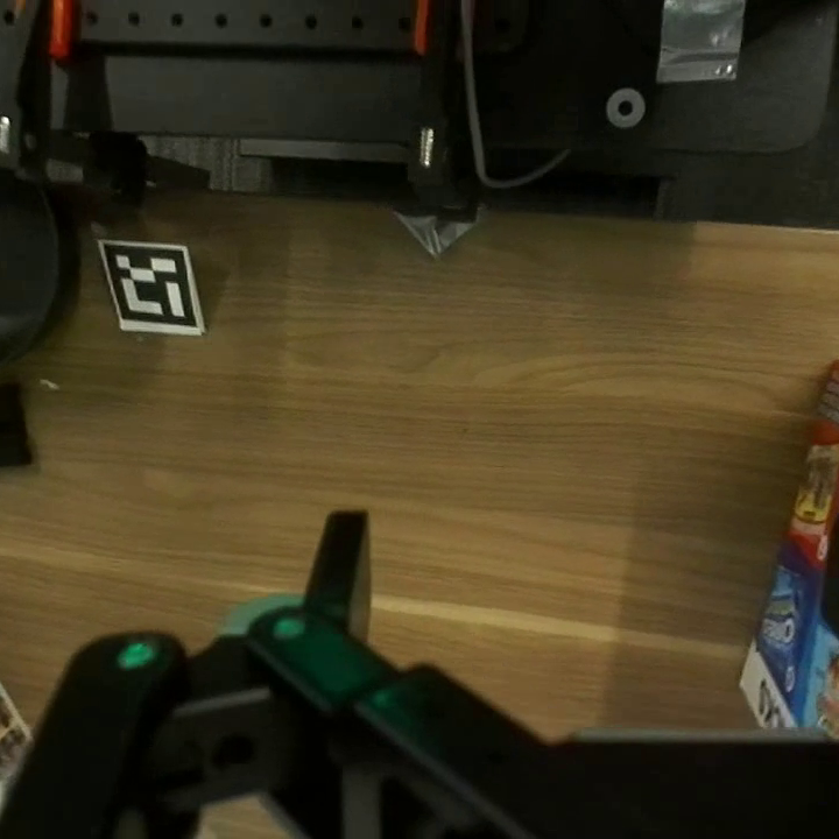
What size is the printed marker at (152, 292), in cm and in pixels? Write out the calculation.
Real size ~ 6.7 cm
Edge pixels: (142, 242), (161, 332)
Size in the image = sqrt((161 - 142)**2 + (332 - 242)**2) = 92 px
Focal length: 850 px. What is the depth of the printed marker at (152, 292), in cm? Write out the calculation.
Depth = focal length * real size / size in the image = 850 * 6.7 / 92 = 61.9 cm
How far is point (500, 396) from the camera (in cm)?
59.5
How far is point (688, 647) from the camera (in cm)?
60.6
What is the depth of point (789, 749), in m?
0.095
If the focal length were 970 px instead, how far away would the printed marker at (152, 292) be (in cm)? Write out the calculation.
Depth = focal length * real size / size in the image = 970 * 6.7 / 92 = 70.6 cm
